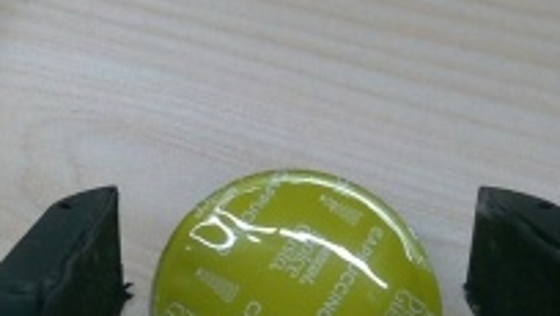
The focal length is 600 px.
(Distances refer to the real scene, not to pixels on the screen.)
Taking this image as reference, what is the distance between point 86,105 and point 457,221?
105 mm

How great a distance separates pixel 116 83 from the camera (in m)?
0.169

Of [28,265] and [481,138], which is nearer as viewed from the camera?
[28,265]

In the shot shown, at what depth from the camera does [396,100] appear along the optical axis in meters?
0.171

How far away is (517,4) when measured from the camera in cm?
18.8

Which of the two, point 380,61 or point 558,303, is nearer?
point 558,303

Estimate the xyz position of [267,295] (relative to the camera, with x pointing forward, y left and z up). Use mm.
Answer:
(83, 2, -19)

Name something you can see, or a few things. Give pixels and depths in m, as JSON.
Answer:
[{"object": "bare table", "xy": [517, 9], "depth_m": 0.187}, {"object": "capsule", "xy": [295, 314], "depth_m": 0.082}]

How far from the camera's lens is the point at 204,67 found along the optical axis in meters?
0.173

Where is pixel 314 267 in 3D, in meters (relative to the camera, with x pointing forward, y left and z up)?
(0.084, -0.005, -0.016)

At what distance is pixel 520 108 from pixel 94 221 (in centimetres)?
12.9

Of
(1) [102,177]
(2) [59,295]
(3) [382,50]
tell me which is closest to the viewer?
(2) [59,295]

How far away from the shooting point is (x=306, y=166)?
160mm

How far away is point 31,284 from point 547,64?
159mm

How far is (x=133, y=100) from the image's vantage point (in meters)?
0.167

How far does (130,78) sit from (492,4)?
11.1cm

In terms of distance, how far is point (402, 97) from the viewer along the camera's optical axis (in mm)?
171

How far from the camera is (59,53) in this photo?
173mm
